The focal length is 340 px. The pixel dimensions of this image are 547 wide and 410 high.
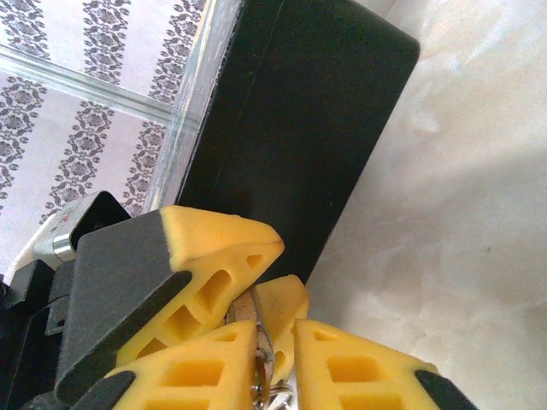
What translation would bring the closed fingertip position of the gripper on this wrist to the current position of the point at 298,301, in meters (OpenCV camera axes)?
(0.009, 0.000, 0.033)

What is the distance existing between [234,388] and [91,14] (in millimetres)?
696

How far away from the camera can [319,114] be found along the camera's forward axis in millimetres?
151

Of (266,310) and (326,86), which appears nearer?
(266,310)

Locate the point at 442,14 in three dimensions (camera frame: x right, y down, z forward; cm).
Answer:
(7.6, -8.8, 15.1)

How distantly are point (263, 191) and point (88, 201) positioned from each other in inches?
3.41

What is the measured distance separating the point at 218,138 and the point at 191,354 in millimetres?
92

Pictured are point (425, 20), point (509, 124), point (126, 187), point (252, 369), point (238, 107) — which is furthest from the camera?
point (126, 187)

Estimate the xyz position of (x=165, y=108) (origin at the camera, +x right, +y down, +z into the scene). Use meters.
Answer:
(-0.258, -0.240, 0.799)

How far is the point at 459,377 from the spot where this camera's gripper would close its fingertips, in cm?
6.2

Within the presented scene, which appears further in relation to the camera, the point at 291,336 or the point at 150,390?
the point at 291,336

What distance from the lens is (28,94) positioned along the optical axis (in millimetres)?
693

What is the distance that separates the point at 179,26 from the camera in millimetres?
573

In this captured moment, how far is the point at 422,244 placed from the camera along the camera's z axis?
13.1 cm

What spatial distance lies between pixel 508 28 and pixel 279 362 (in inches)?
5.77

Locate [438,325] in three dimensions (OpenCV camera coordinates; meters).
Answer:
(0.057, 0.041, 0.116)

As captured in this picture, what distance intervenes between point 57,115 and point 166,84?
240mm

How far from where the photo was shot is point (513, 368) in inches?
3.67

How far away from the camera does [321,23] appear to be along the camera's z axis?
0.134 m

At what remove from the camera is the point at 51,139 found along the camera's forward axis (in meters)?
0.697

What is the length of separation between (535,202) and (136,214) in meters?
0.753

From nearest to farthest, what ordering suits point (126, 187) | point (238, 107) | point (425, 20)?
1. point (238, 107)
2. point (425, 20)
3. point (126, 187)

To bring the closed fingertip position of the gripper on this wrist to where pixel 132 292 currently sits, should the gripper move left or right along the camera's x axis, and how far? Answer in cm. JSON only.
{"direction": "left", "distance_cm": 3.7}

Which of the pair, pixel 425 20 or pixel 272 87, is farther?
pixel 425 20

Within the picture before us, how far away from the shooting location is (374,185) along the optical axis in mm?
164

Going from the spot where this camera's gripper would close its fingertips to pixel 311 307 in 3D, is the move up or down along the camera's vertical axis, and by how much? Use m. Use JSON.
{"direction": "down", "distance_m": 0.020}

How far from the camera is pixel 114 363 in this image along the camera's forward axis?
0.079 metres
